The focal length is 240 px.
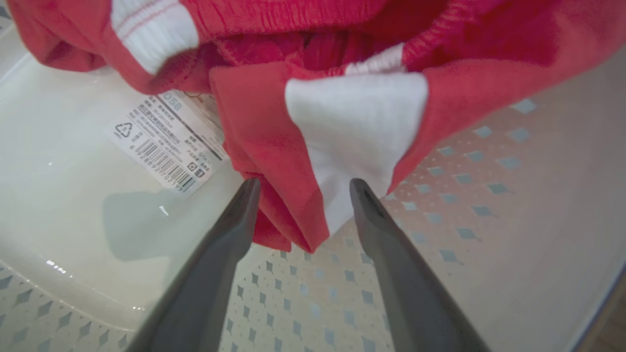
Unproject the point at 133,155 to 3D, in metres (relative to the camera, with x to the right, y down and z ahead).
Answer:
(-0.116, -0.008, 0.152)

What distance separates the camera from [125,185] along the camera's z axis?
0.153 metres

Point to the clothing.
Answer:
(342, 137)

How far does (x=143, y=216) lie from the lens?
0.528 ft

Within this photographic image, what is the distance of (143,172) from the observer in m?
0.156

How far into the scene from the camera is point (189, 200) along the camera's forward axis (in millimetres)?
169

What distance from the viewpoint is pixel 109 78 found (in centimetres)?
13.9

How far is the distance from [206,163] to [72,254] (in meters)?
0.104

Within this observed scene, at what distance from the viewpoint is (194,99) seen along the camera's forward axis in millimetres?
157

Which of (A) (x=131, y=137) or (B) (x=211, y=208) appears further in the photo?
(B) (x=211, y=208)

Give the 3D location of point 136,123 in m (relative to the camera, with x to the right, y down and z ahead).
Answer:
(-0.113, -0.028, 0.149)

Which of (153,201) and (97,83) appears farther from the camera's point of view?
(153,201)

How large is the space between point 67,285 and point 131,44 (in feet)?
0.521

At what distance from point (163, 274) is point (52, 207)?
8.2cm

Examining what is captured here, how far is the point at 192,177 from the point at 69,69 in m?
0.089

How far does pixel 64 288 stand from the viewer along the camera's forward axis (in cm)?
13.9

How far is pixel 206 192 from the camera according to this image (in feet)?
0.563

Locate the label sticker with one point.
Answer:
(166,142)
